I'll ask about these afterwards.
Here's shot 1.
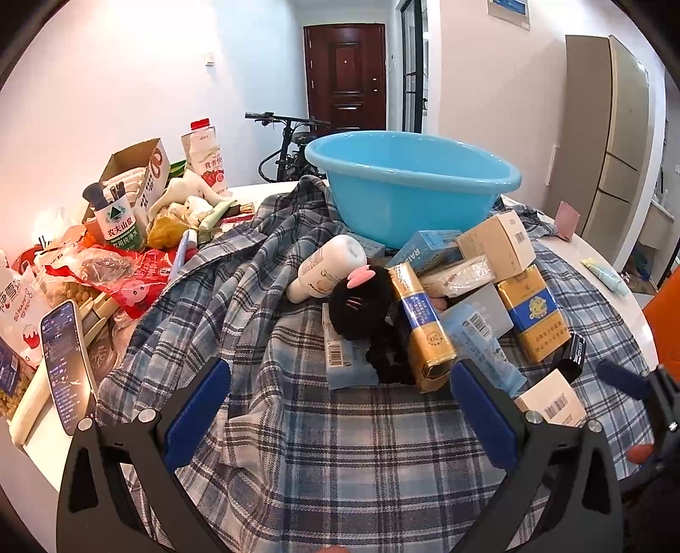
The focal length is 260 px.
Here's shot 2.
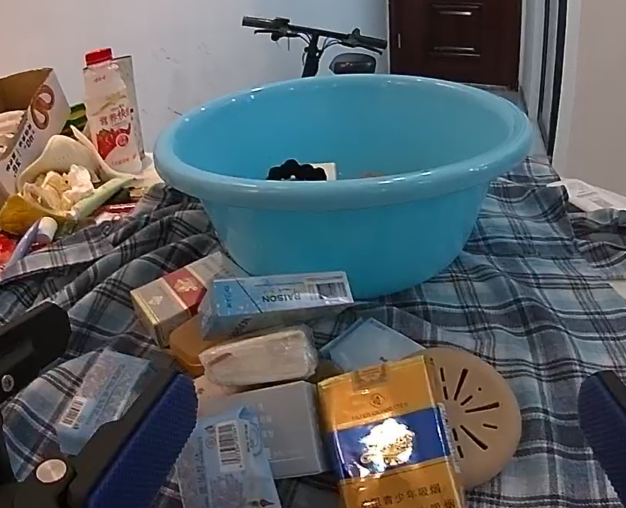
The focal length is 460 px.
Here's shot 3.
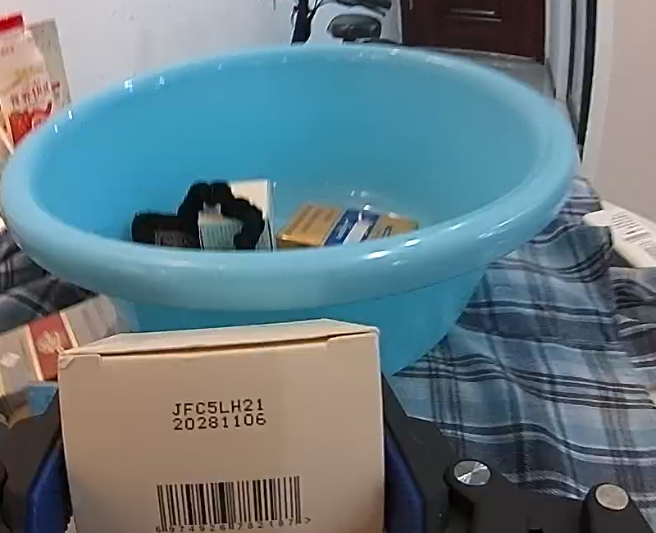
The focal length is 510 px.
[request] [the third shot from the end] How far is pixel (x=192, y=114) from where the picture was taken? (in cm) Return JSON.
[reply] {"result_cm": 88.9}
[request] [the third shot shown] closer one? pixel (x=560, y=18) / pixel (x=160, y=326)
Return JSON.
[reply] {"result": "pixel (x=160, y=326)"}
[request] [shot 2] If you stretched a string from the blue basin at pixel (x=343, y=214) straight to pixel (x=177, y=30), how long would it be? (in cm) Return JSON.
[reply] {"result_cm": 132.9}
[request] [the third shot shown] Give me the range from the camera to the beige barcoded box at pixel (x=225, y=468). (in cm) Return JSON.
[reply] {"result_cm": 7.7}
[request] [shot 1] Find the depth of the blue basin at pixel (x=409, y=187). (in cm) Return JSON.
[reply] {"result_cm": 23.0}
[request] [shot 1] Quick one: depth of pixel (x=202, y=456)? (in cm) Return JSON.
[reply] {"result_cm": 13.9}
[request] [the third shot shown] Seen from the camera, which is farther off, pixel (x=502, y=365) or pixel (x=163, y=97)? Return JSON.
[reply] {"result": "pixel (x=163, y=97)"}
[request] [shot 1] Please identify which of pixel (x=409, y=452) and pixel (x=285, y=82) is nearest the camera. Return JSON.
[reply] {"result": "pixel (x=409, y=452)"}
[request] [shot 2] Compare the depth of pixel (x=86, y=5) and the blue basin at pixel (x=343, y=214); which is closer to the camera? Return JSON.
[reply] {"result": "blue basin at pixel (x=343, y=214)"}
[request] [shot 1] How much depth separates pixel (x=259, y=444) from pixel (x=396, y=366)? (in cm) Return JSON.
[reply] {"result_cm": 4.7}
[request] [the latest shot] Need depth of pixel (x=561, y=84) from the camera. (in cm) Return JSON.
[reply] {"result_cm": 283.1}
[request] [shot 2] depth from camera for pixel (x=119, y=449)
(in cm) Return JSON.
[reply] {"result_cm": 8.1}
